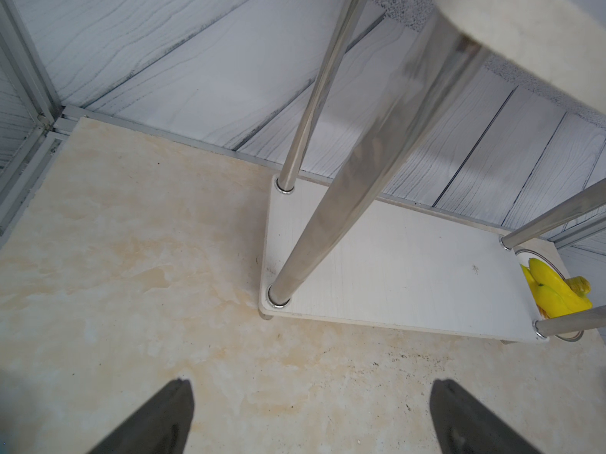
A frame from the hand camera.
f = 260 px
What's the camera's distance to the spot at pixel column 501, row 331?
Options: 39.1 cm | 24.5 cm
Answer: 39.1 cm
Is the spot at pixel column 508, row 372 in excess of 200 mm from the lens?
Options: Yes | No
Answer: Yes
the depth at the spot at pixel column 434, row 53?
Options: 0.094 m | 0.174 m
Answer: 0.094 m
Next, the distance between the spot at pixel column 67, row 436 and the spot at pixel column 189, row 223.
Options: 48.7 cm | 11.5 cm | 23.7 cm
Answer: 23.7 cm
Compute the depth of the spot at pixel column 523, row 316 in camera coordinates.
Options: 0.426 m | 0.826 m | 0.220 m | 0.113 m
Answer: 0.426 m
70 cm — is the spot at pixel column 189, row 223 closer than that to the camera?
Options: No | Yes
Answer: Yes
